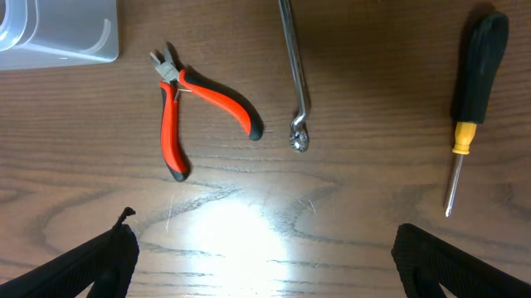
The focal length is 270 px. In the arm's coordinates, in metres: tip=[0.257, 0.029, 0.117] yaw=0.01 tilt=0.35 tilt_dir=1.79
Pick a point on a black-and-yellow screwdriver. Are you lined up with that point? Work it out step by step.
Black-and-yellow screwdriver: at (487, 44)
Spot straight below the gripper: (275, 176)
Gap right in the picture: about 0.145 m
Gap up in the picture: about 0.099 m
Picture right, in the arm's axes = (cos(yaw), sin(yaw)) = (cos(0.01), sin(0.01)) = (1.000, 0.010)
Picture up, in the arm's axes = (-sin(yaw), cos(yaw)) = (-0.010, 1.000)
Move = gap right * picture right + gap up * picture up = 0.145 * (1.000, 0.010) + 0.099 * (-0.010, 1.000) = (0.144, 0.100) m
Target = tip + move = (0.257, 0.029) + (0.144, 0.100) = (0.401, 0.129) m
Length of the move = sqrt(0.144^2 + 0.100^2) = 0.175 m
Lined up (within 0.02 m)? 0.175 >= 0.02, so no
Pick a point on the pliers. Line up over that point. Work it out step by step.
Pliers: at (214, 92)
Spot straight below the gripper: (275, 176)
Gap right in the picture: about -0.047 m
Gap up in the picture: about 0.067 m
Picture right, in the arm's axes = (cos(yaw), sin(yaw)) = (cos(0.01), sin(0.01)) = (1.000, 0.010)
Picture up, in the arm's axes = (-sin(yaw), cos(yaw)) = (-0.010, 1.000)
Move = gap right * picture right + gap up * picture up = -0.047 * (1.000, 0.010) + 0.067 * (-0.010, 1.000) = (-0.048, 0.067) m
Target = tip + move = (0.257, 0.029) + (-0.048, 0.067) = (0.209, 0.096) m
Length of the move = sqrt((-0.048)^2 + 0.067^2) = 0.082 m
Already lined up (within 0.02 m)? 0.082 >= 0.02, so no
